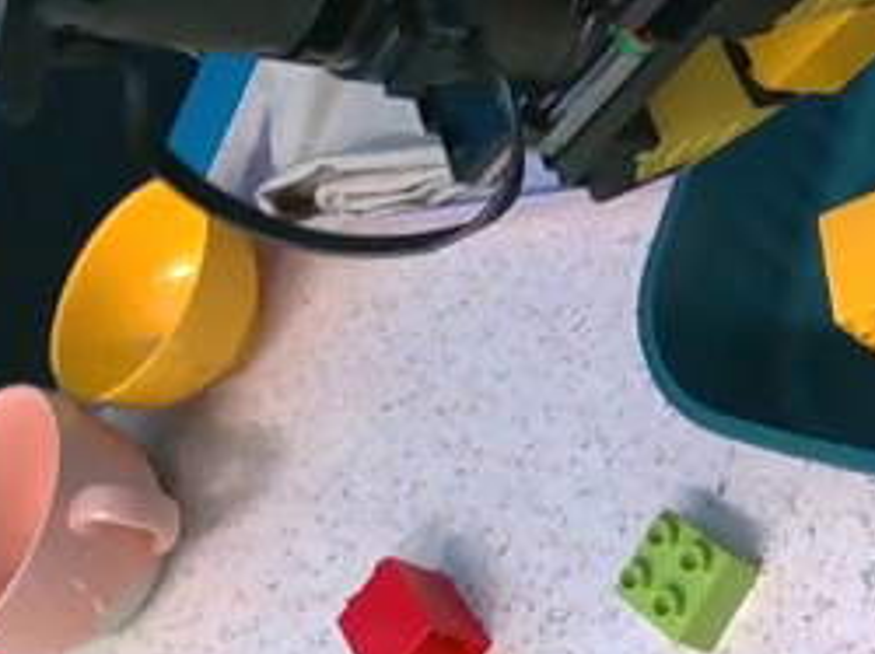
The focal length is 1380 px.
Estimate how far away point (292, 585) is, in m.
0.56
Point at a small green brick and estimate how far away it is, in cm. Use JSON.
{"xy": [687, 585], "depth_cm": 41.9}
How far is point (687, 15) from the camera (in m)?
0.28
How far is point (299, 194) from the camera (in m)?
0.60
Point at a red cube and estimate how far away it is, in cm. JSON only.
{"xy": [407, 624], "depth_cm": 46.6}
